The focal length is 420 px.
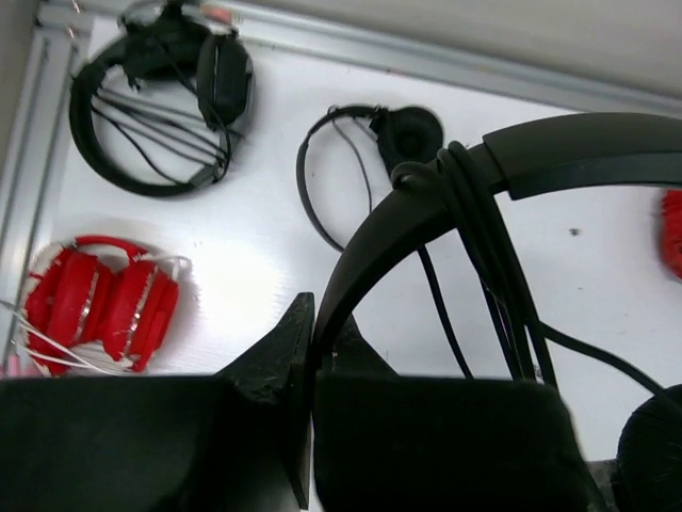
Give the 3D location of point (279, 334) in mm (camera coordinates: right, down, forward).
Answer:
(-15, 19, 105)

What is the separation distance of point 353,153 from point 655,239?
1.245ft

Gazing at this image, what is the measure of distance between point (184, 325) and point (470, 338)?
312 mm

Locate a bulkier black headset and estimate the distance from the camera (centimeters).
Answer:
[160,107], 43.7 centimeters

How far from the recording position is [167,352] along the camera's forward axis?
1.435 feet

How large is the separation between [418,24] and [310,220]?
0.260 meters

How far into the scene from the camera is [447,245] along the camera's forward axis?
0.474 m

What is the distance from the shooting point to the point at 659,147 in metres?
0.067

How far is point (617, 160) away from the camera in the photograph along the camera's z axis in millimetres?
68

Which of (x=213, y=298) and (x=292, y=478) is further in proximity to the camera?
(x=213, y=298)

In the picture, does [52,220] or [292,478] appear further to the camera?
[52,220]

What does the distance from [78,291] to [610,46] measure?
23.30 inches

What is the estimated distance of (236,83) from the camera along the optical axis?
1.320 feet

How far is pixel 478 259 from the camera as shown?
8.4cm

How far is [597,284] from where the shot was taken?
48.9cm

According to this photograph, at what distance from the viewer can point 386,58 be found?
0.490 m

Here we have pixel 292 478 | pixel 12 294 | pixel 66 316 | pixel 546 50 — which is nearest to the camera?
pixel 292 478

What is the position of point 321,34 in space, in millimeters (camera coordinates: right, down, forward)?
(-23, -264, 487)

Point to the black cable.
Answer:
(476, 229)
